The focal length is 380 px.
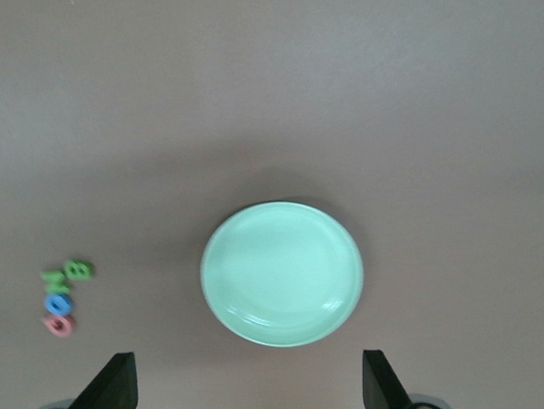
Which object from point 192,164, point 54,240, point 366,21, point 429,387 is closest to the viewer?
point 366,21

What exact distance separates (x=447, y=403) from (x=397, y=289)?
20.4cm

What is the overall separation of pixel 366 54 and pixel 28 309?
1.824 ft

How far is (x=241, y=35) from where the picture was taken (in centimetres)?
43.0

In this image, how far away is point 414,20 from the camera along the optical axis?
418mm

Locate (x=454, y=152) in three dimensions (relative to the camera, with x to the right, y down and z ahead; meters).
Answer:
(0.215, -0.061, 0.451)

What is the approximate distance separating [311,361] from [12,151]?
1.570 feet

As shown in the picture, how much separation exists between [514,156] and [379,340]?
29.0 cm

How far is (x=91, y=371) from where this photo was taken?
1.818 feet

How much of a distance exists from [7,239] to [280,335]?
0.386m

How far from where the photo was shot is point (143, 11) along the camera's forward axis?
429 mm

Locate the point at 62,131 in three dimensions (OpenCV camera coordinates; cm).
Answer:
(-25.3, -8.8, 46.7)

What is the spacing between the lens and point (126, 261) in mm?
506

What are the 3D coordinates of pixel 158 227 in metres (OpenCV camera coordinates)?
(-0.146, 0.030, 0.492)

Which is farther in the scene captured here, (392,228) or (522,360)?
(522,360)

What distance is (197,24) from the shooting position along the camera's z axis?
430 millimetres

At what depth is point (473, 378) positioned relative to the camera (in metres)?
0.528

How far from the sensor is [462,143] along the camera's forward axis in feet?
1.471

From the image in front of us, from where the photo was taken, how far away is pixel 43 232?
0.501 meters

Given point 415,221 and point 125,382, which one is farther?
point 415,221

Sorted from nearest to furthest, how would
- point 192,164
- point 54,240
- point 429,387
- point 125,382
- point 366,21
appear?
point 125,382 → point 366,21 → point 192,164 → point 54,240 → point 429,387

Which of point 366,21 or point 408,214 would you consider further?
point 408,214

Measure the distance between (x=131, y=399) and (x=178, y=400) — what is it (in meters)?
0.480
